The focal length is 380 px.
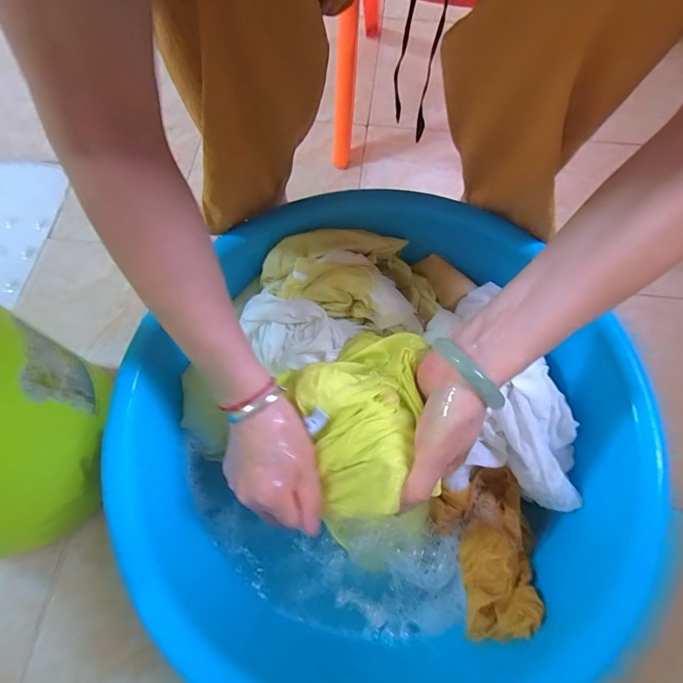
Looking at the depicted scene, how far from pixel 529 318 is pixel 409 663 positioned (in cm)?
31.9

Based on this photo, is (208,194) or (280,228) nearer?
(208,194)

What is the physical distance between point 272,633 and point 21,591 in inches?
12.76

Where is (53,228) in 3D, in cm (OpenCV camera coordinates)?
(-48.7, -19.1, 65.0)

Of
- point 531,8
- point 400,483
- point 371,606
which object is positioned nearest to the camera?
point 531,8

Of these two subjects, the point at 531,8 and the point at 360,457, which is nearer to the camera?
the point at 531,8

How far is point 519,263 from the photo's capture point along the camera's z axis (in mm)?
429

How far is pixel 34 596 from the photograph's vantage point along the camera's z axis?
0.444 meters

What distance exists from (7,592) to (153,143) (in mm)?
538

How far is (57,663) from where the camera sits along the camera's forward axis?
0.423m

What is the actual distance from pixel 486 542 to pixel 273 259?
1.208 feet

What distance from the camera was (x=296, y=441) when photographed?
326 millimetres

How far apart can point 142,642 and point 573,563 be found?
46.7cm

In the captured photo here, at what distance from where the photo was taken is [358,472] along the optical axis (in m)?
0.303

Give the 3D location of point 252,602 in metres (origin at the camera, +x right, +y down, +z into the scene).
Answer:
(-0.085, 0.248, 0.366)

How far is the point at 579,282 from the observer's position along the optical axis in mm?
252

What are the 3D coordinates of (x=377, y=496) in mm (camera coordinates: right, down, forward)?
(27, 116, 287)

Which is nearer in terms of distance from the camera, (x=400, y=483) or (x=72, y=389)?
(x=400, y=483)

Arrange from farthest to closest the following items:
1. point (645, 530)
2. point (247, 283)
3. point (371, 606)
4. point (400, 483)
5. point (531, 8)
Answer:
point (247, 283)
point (371, 606)
point (645, 530)
point (400, 483)
point (531, 8)

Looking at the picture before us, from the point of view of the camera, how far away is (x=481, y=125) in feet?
1.023

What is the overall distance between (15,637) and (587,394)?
2.235ft

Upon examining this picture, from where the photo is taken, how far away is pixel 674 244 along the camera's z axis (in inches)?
9.38

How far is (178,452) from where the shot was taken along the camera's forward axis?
1.354ft
